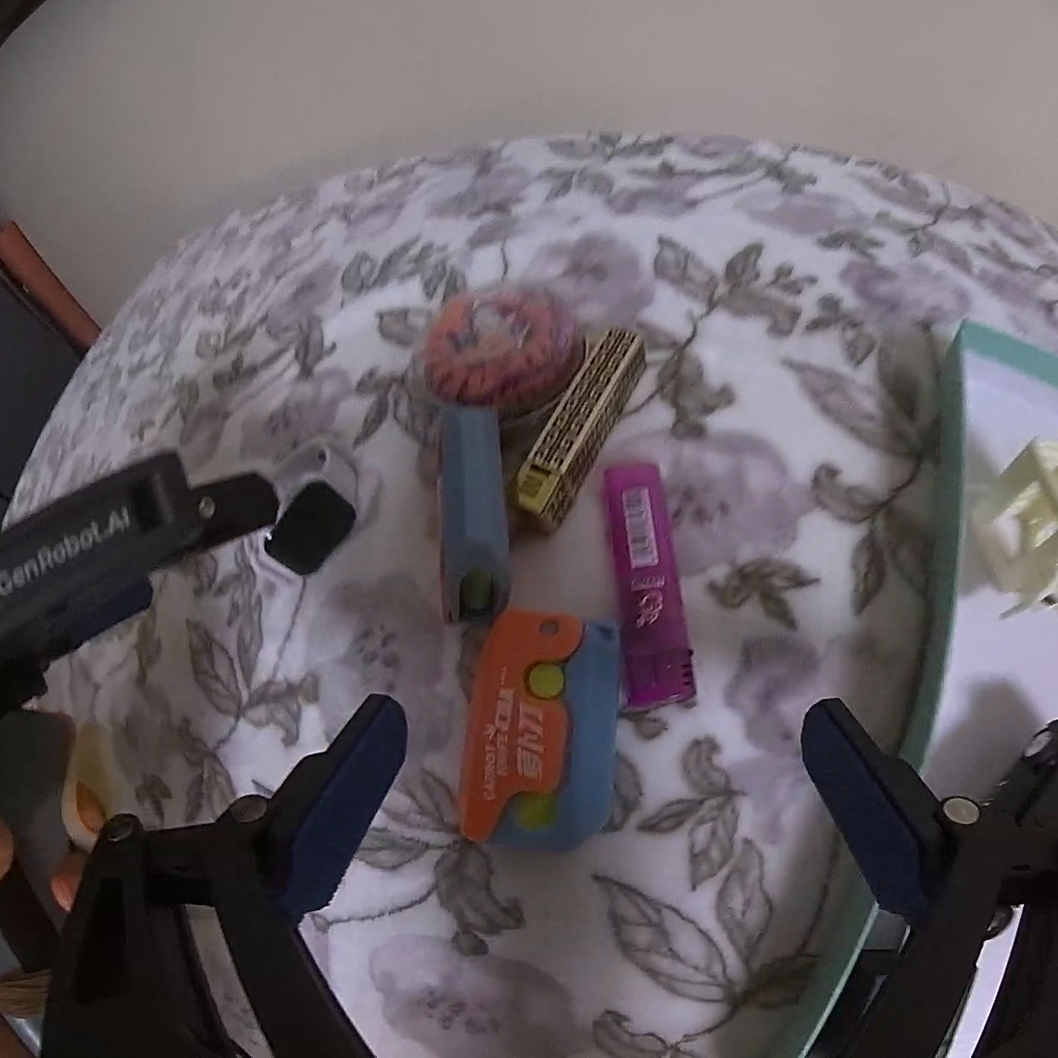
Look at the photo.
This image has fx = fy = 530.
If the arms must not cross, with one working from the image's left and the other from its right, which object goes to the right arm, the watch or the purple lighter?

the purple lighter

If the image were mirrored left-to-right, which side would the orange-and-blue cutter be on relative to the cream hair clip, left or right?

right

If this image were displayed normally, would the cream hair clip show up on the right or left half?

right

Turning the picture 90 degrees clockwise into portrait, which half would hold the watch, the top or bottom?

top

